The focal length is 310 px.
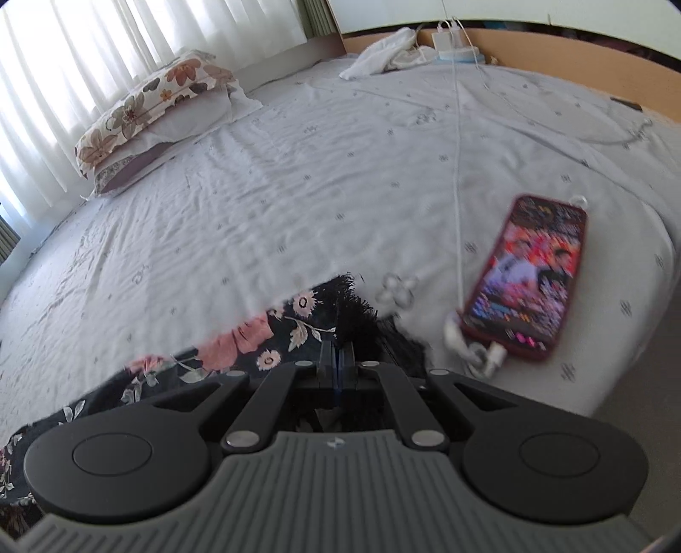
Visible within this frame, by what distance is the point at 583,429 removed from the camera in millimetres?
47

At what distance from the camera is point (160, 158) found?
1.050 metres

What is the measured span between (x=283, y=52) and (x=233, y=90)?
1.962ft

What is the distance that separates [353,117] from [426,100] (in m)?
0.163

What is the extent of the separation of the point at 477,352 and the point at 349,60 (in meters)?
1.417

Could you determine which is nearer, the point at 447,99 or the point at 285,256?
the point at 285,256

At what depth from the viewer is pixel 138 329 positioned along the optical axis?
388 mm

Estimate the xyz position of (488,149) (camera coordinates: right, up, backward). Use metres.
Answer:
(0.214, 0.170, -0.384)

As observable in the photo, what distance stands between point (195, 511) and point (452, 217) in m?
0.340

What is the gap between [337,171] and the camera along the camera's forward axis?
0.491 meters

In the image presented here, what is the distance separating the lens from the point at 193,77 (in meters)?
0.944

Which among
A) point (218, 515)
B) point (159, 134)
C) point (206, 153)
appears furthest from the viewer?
point (159, 134)

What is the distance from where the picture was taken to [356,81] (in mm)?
853

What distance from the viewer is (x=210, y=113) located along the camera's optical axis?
3.477 ft

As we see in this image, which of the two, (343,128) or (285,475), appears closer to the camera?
(285,475)

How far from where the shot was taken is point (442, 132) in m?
0.460

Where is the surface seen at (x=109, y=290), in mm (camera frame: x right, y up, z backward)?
(-444, -38, -508)

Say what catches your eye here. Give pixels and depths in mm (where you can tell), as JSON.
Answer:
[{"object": "phone", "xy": [527, 277], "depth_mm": 225}, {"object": "flowered pillow", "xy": [149, 106], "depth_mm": 938}, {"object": "pants", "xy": [238, 340]}]
